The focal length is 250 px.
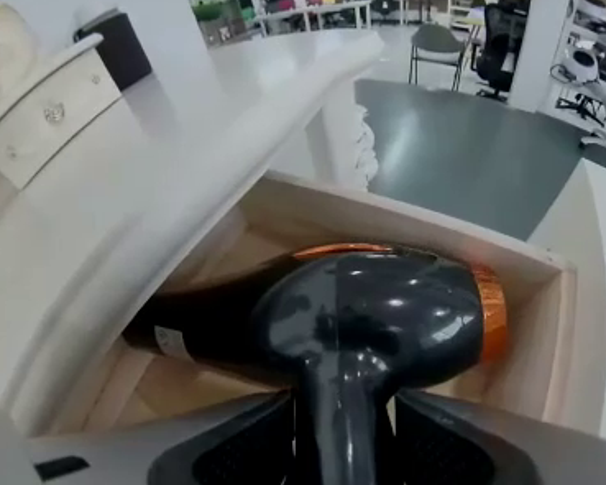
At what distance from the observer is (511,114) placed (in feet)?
4.548

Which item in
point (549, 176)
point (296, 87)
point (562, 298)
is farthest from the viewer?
point (549, 176)

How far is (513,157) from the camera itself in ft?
3.629

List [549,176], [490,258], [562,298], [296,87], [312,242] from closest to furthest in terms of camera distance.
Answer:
1. [562,298]
2. [490,258]
3. [296,87]
4. [312,242]
5. [549,176]

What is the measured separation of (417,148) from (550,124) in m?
1.173

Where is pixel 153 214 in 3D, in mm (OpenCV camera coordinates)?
(-58, -12, 92)

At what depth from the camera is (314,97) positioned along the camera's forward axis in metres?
0.142

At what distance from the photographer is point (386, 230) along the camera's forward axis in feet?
0.474

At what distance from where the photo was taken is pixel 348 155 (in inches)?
10.08

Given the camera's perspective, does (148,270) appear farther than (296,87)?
No

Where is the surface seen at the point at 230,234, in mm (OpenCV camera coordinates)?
(-73, -9, 251)

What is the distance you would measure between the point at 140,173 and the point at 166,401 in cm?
18.1

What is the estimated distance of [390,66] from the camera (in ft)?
8.739

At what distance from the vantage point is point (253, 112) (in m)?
0.120

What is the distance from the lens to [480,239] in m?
0.108

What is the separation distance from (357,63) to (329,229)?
13.2 centimetres

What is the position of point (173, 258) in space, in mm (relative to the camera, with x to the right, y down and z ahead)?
(-54, 6, 100)

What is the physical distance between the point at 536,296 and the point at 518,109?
227.0 centimetres

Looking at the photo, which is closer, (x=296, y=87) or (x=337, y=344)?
(x=337, y=344)

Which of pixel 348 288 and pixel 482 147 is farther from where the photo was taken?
pixel 482 147

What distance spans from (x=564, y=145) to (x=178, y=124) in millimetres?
2068

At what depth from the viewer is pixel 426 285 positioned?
0.090 metres

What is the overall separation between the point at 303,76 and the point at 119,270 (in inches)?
5.58
